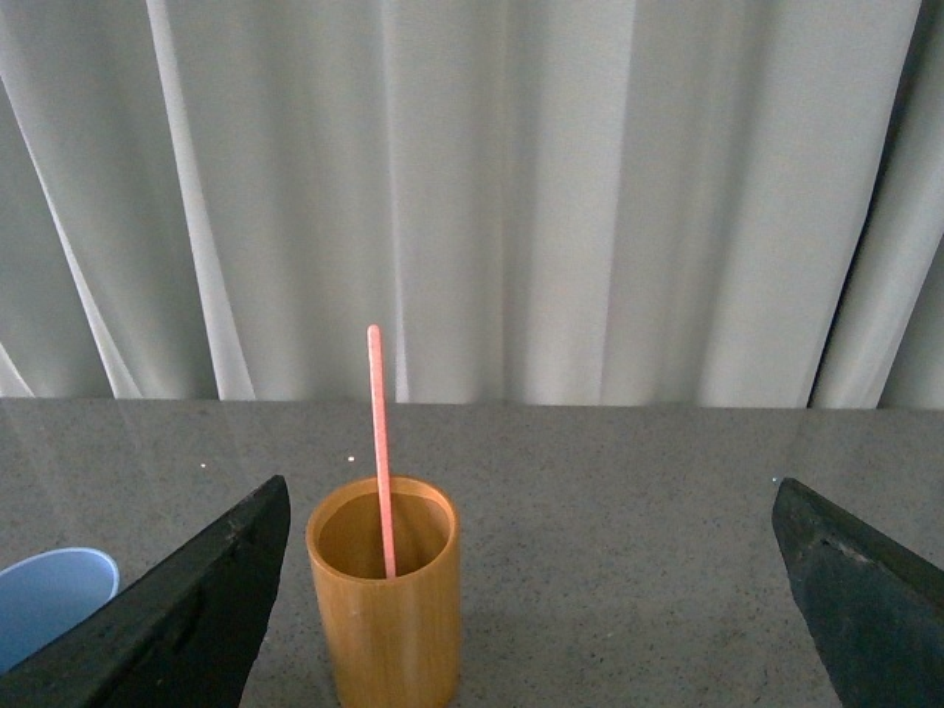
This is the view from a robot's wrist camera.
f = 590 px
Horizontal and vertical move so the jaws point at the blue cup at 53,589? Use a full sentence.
You point straight at the blue cup at 53,589 after moving 243mm to the left and 204mm down.

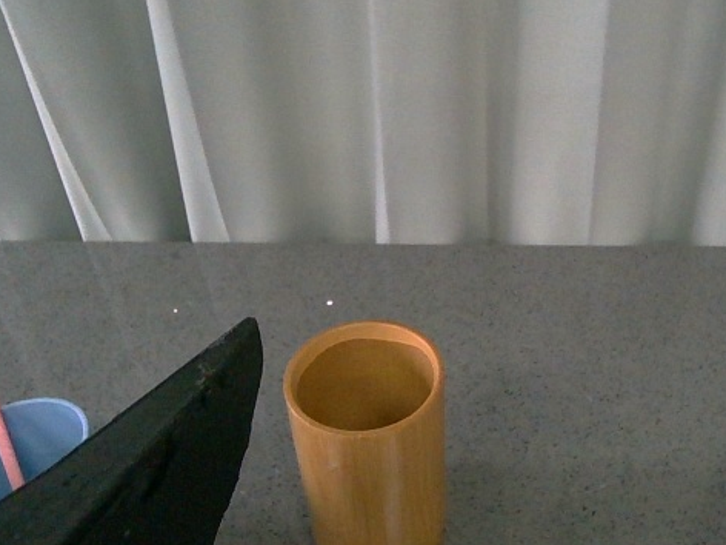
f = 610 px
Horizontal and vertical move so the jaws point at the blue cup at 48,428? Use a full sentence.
You point straight at the blue cup at 48,428 after moving 228mm to the left and 204mm down.

